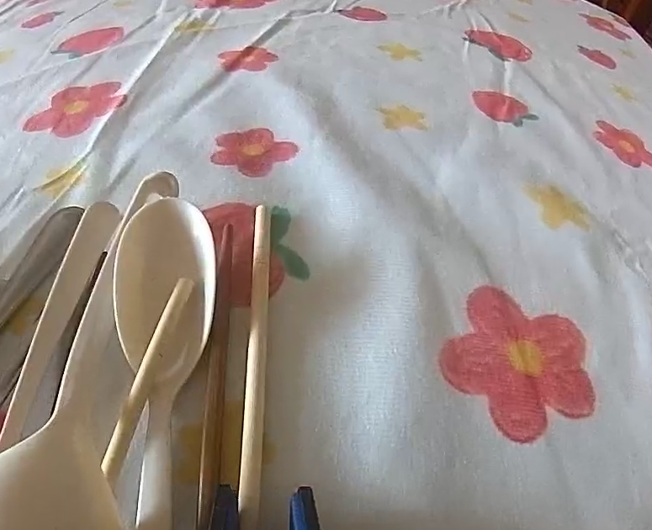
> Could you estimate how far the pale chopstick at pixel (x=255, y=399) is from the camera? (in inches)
6 in
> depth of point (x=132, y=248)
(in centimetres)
16 cm
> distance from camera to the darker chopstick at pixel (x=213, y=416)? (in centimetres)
14 cm
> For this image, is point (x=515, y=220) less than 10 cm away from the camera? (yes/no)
No
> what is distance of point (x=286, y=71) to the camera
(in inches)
11 in
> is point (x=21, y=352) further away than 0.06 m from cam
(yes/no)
Yes
